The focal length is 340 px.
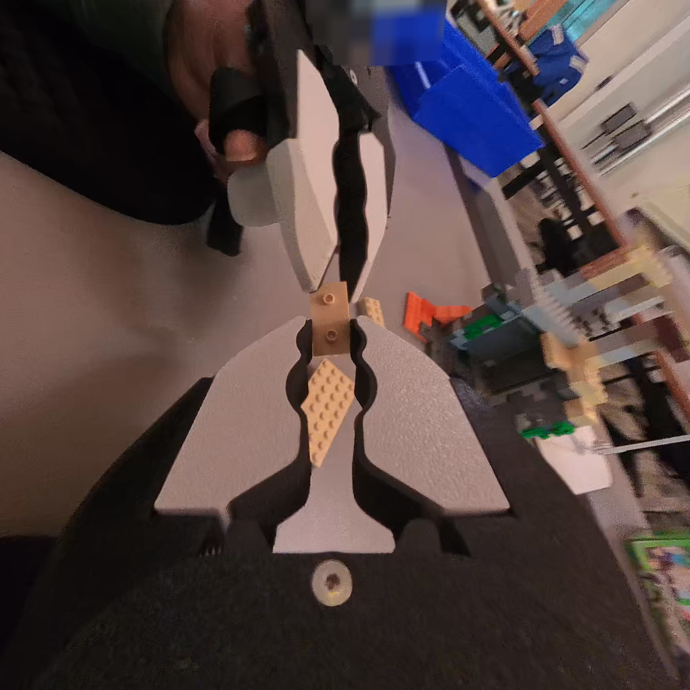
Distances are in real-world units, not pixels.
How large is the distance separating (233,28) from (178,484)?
0.194m

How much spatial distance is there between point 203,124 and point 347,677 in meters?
0.223

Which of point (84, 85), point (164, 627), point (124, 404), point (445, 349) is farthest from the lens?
point (445, 349)

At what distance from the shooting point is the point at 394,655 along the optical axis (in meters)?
0.043

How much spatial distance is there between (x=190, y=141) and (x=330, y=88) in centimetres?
12.0

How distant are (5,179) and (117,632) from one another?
0.734 ft

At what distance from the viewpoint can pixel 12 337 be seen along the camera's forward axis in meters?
0.143

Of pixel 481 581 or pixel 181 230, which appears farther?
pixel 181 230

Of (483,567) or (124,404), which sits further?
(124,404)

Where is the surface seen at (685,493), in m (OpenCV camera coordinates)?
(2.699, 1.180, 2.837)

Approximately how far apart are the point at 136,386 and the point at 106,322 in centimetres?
3.6

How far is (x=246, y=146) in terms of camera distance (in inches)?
5.71

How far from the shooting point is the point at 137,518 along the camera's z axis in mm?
60

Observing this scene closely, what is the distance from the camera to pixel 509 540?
60 millimetres

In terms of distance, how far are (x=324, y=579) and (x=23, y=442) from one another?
14.9cm

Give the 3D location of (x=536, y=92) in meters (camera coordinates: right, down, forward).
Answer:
(1.917, -2.544, 3.495)

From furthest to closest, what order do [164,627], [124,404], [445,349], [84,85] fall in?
[445,349]
[84,85]
[124,404]
[164,627]

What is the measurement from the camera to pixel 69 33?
0.200 metres

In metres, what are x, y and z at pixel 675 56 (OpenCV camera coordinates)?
(3.535, -3.106, 3.795)

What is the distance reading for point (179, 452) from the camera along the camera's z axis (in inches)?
2.84

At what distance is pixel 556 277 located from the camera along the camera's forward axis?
0.297 metres

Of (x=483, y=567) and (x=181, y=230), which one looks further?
(x=181, y=230)

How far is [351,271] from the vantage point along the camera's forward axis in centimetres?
15.8
